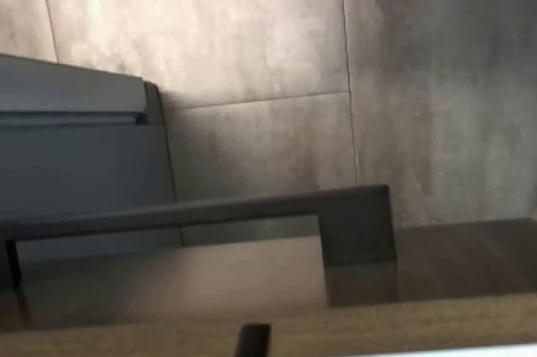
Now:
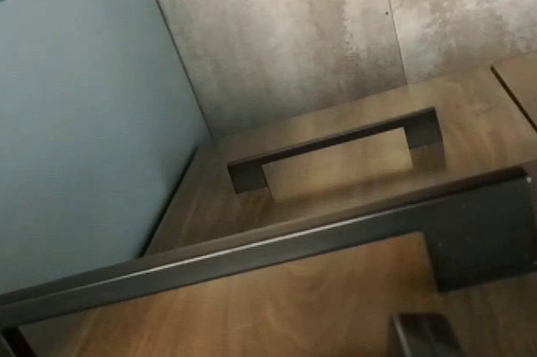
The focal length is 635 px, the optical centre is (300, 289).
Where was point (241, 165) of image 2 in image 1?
hidden
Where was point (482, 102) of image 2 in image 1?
hidden
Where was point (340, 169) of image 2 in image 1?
hidden
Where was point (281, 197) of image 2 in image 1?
hidden
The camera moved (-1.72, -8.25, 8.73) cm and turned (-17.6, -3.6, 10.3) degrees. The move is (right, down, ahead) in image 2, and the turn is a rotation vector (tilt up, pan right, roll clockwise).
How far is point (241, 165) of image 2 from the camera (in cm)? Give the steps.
Same point in image 1: hidden, so can't triangulate
Depth ≈ 67.6 cm
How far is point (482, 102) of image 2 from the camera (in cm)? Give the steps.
Same point in image 1: hidden, so can't triangulate
Depth ≈ 69.5 cm
